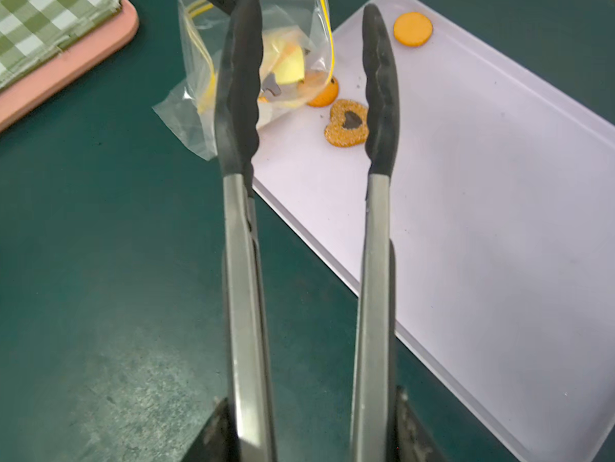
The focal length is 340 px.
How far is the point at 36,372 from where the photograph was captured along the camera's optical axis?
293mm

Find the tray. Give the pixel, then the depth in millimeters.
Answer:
(549,254), 297 millimeters

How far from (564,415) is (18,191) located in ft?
1.712

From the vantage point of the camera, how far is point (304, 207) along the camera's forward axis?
32.6 centimetres

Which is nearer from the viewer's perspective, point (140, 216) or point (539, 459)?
point (539, 459)

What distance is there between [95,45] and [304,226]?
0.332m

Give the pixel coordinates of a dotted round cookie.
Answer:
[324,93]

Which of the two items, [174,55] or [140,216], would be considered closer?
[140,216]

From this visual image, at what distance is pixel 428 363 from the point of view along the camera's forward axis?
27.5 cm

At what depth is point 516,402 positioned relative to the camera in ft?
0.856

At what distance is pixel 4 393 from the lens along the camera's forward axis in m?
0.290

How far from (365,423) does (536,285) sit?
0.272 metres

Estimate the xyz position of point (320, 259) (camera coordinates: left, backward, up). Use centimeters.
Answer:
(-1.3, -31.0, -2.3)

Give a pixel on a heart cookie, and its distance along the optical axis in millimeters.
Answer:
(347, 122), 349 millimeters

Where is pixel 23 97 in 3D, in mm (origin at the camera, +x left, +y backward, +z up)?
(318, -384, 139)

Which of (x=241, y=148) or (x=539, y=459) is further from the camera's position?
(x=539, y=459)

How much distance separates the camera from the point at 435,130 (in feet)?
1.135

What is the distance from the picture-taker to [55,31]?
0.411 meters

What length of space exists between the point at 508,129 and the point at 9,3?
60.3 centimetres

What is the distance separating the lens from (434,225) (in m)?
0.313
